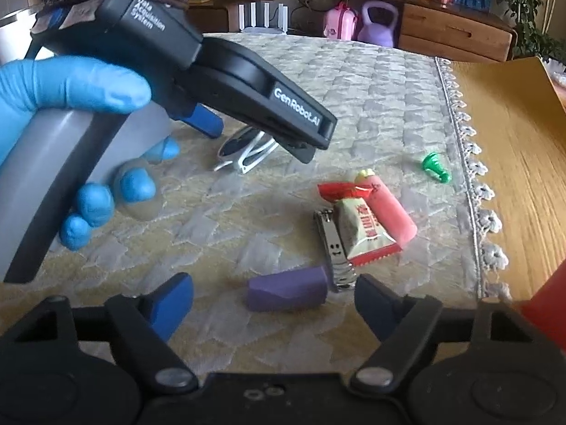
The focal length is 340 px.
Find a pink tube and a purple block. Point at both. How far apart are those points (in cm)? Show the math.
Pink tube: at (383, 203), depth ≈ 20.6 cm
Purple block: at (296, 288), depth ≈ 15.8 cm
Difference in the image plane ≈ 6.9 cm
Depth difference = 20.6 - 15.8 = 4.8 cm
Straight-line distance = √(difference in the image plane² + depth difference²) = √(6.9² + 4.8²) = 8.4 cm
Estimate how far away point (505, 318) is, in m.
0.07
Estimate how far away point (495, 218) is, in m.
0.21
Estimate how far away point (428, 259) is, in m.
0.19
